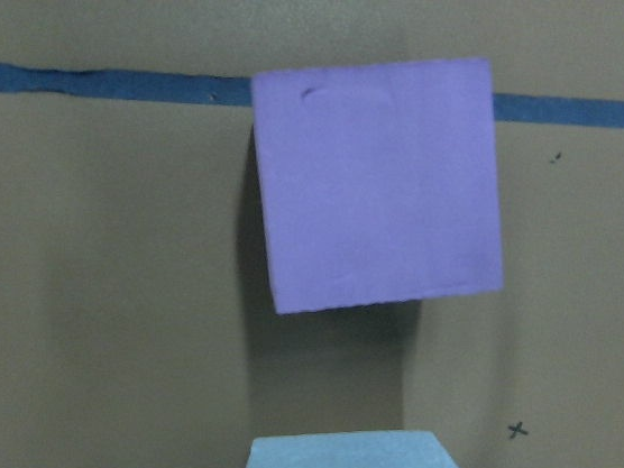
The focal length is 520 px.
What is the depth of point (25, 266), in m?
0.178
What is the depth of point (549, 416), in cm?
20.4
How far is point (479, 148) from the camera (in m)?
0.130
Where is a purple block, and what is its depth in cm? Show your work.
Location: (377, 186)
Edges: (369, 65), (389, 301)
Apparent size = √((389 − 369)² + (301 − 65)²) = 237 px
Real size ≈ 5.8 cm
Distance = focal length × real size / apparent size = 520 × 5.8 / 237 = 12.7 cm
